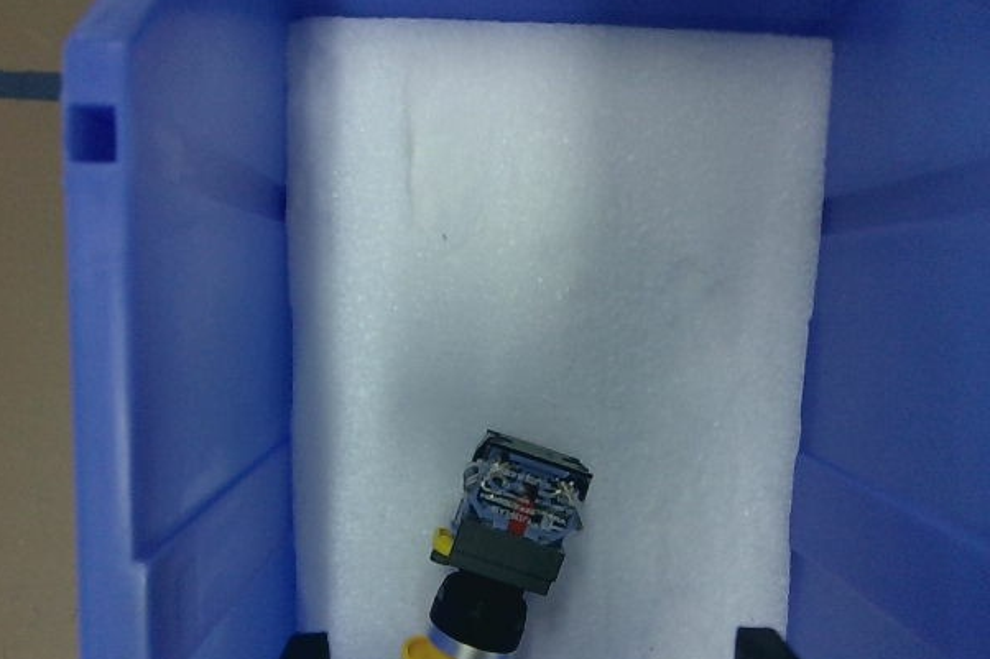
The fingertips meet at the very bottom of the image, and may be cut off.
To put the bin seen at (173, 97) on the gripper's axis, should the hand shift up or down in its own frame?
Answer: up
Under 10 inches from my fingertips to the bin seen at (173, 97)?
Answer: yes
